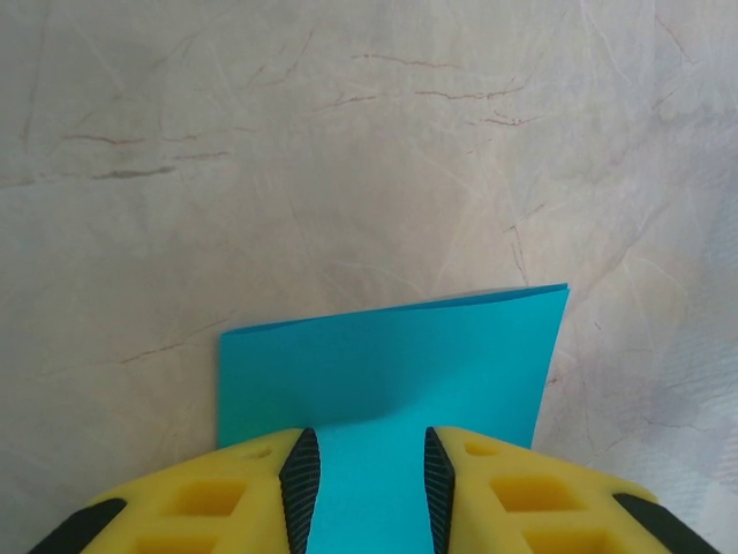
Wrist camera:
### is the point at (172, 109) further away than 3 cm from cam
yes

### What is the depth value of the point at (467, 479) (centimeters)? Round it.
It's roughly 7 cm from the lens.

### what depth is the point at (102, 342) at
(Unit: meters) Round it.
Maybe 0.07 m.

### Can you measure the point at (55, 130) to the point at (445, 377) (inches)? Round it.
I get 3 in.

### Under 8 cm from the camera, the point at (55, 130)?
yes

